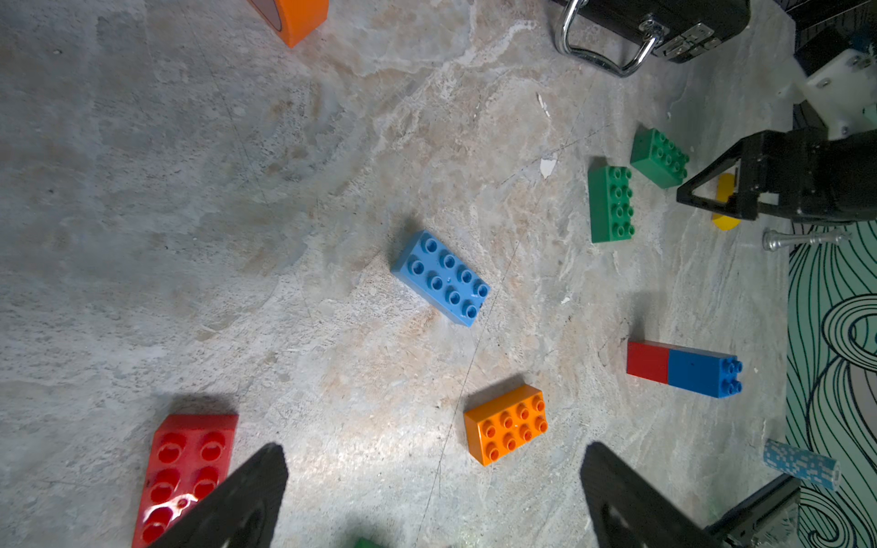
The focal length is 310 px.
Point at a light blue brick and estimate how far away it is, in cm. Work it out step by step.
Position in the image: (427, 267)
Edges: (404, 248), (480, 308)
Size in pixels = sqrt((480 - 404)^2 + (308 - 248)^2) = 97 px
Physical size ≈ 6.5 cm
Depth = focal length * physical size / size in pixels = 310 * 6.5 / 97 = 20.8 cm
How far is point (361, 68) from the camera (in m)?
0.20
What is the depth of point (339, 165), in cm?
19.1
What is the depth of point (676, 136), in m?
0.36
